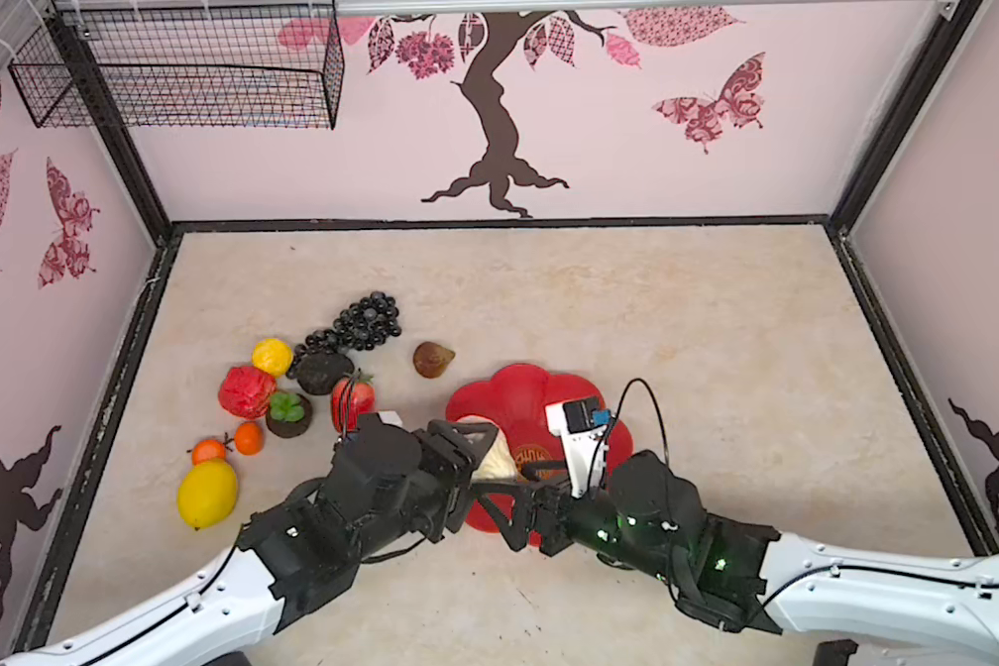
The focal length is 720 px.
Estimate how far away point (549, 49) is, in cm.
104.6
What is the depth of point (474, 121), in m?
1.140
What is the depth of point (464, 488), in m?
0.690
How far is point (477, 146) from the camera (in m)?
1.183
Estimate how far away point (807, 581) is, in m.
0.552
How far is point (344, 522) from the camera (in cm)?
59.0
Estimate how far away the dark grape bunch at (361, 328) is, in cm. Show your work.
Edge pixels: (324, 351), (398, 305)
Actual size ≈ 12.8 cm
Size in the image = √((398 - 324)² + (351 - 305)²) = 87 px
Distance = focal length · actual size / size in the image = 720 · 12.8 / 87 = 105.9 cm
